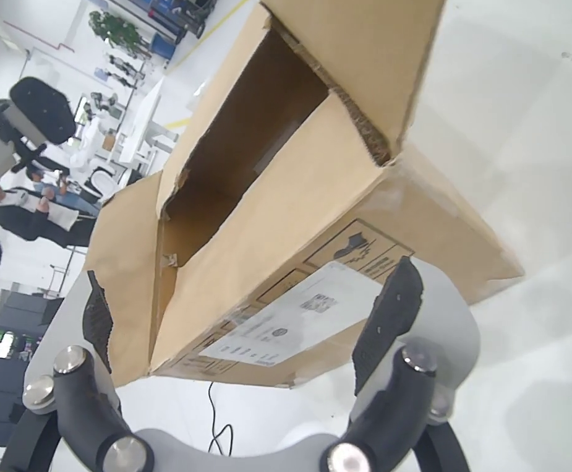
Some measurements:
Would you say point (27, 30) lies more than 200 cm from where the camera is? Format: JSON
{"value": true}
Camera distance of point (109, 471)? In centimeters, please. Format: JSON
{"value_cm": 4.5}
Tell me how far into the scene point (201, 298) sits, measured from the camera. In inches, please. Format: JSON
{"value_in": 8.4}
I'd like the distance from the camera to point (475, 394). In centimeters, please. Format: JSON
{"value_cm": 19.7}
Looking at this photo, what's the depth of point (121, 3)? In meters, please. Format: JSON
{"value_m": 4.435}
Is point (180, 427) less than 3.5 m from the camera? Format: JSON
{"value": true}
